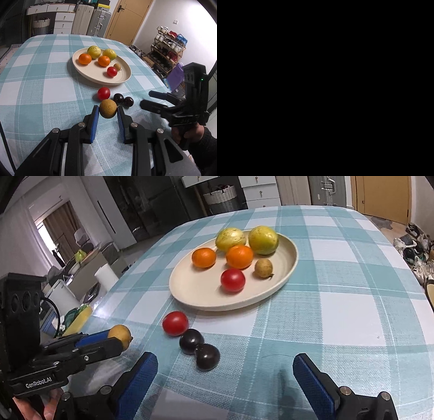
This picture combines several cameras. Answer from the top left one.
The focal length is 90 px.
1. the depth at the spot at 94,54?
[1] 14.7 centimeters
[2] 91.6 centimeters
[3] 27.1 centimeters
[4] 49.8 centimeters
3
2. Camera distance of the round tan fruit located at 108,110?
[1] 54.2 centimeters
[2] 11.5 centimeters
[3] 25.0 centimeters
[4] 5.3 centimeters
2
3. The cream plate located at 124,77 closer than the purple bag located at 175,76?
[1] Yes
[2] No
1
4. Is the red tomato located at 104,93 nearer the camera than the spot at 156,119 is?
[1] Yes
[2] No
1
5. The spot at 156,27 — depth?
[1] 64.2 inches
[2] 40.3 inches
1
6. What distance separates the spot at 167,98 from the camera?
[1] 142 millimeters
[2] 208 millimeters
2
